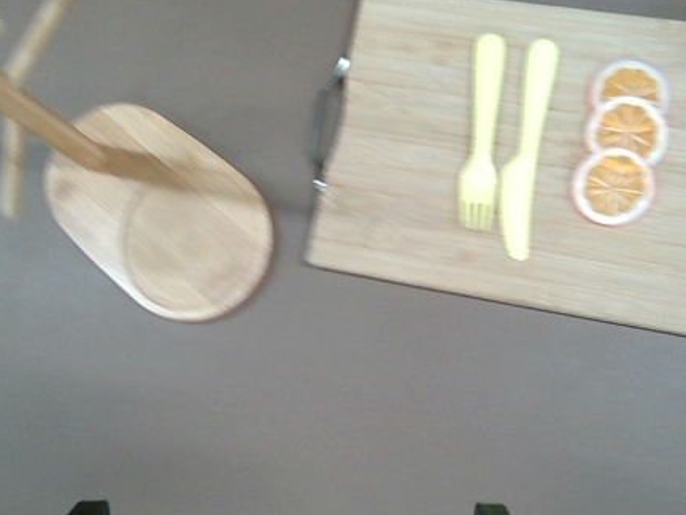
**Question:** In this picture, how far from the camera is the peg rack at (72, 156)?
**Answer:** About 497 mm from the camera.

**Question:** Tell me the distance between the camera and pixel (259, 237).
**Answer:** About 507 mm.

**Question:** Distance, the peg rack at (72, 156) to pixel (534, 474)?
**Answer:** 441 mm

**Question:** How far away does pixel (358, 148) sit from the point where this was shot?
**Answer:** Looks like 503 mm.

**Question:** How far from pixel (358, 148) is pixel (675, 331)?
**Answer:** Around 278 mm, point to point.

